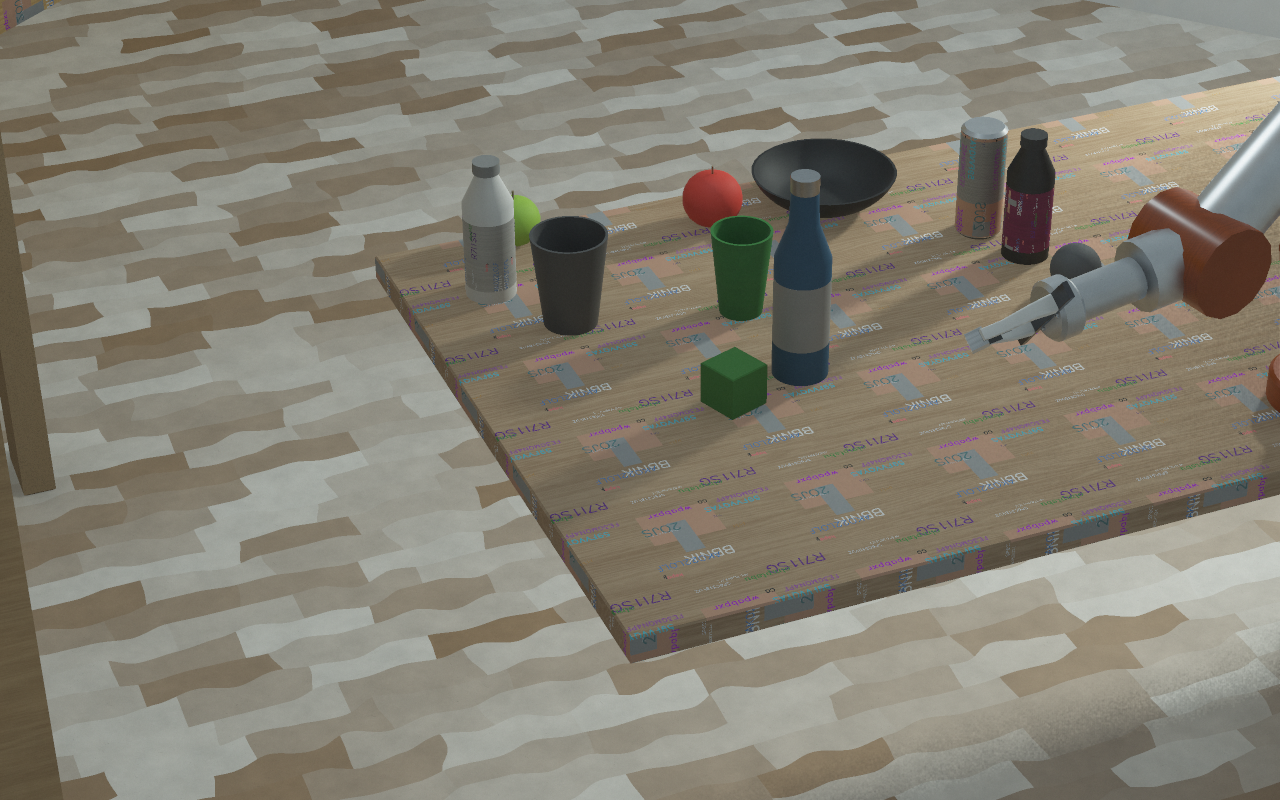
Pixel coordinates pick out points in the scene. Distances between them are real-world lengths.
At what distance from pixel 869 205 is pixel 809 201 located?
395 mm

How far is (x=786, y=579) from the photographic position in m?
2.404

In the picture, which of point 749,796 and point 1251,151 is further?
point 749,796

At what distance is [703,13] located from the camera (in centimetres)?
568.1

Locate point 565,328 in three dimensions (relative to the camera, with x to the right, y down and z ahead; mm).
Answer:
(-80, -77, 2776)

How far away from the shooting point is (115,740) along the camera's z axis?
3595mm

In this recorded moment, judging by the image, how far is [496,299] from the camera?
2838mm

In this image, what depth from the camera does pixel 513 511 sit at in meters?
4.061

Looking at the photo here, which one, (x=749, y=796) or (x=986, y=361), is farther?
(x=749, y=796)

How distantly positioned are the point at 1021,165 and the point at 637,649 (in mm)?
825

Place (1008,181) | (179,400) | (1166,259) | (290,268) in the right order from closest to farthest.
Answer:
(1166,259) < (1008,181) < (179,400) < (290,268)

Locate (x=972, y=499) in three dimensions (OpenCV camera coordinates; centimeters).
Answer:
(32.4, 9.7, 251.3)

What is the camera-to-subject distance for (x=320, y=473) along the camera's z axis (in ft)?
13.634

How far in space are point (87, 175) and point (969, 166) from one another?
8.500 feet

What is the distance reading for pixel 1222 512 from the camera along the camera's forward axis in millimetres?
4044

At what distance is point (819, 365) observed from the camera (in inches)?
105.73

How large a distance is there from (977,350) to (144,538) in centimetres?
200.5
